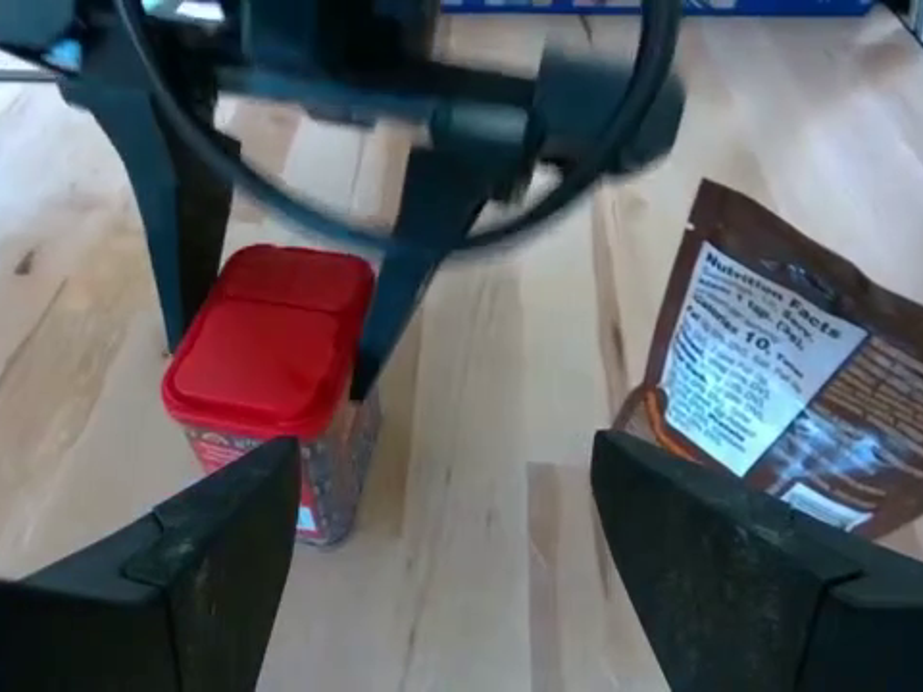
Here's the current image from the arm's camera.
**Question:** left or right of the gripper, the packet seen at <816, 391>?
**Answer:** That's right.

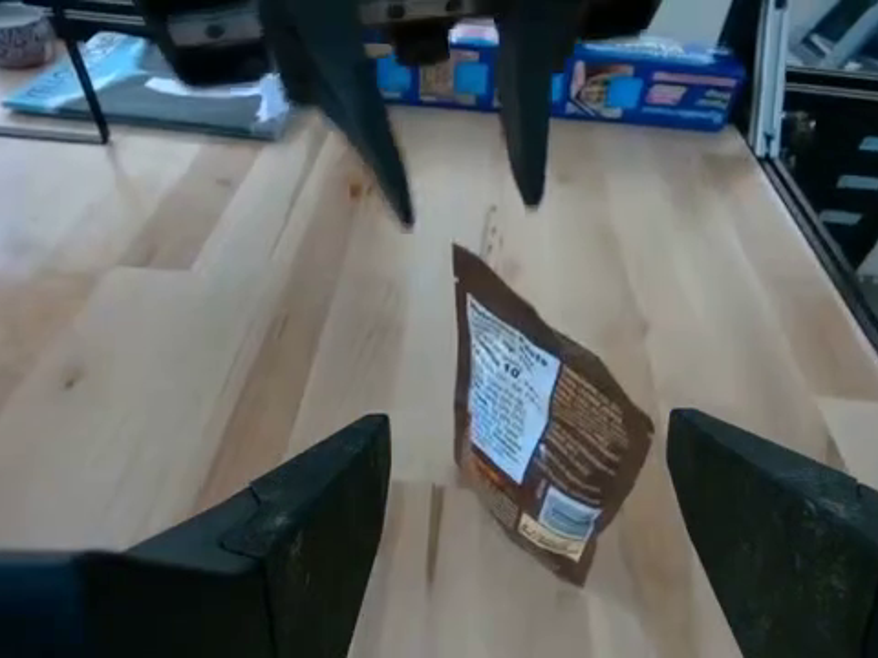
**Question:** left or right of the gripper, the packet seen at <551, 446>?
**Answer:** That's right.

